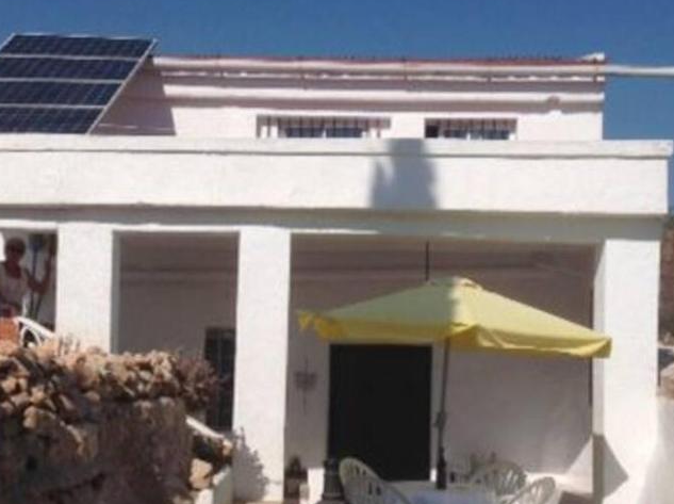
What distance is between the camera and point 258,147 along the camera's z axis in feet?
36.6

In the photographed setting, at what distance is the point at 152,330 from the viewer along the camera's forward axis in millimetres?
13663

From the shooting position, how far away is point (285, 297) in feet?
36.5

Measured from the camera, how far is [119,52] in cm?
1461

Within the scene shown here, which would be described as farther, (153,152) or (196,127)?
(196,127)

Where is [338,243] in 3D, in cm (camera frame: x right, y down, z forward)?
(1, -9, 1235)

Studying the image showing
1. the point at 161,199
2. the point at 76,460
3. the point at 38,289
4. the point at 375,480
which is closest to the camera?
the point at 76,460

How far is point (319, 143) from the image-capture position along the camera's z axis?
1117 centimetres

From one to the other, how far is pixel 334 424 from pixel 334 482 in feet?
4.08

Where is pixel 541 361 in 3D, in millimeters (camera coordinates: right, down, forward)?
(2340, 1260, 13070)

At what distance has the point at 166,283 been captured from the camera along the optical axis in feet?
44.9

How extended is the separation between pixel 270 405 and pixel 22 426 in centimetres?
526

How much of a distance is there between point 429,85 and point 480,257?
2.51 metres

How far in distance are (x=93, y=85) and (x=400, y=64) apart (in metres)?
3.80

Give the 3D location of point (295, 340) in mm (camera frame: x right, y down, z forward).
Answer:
(-489, 1040, 13313)

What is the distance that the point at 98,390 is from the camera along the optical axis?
296 inches

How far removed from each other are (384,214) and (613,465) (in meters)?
3.19

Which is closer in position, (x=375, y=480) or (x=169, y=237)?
(x=375, y=480)

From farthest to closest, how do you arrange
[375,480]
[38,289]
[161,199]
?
[38,289] → [161,199] → [375,480]

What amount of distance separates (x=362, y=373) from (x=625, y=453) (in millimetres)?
3842

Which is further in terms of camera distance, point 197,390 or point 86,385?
point 197,390

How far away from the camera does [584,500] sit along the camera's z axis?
11527mm

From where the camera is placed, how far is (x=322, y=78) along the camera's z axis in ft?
47.4
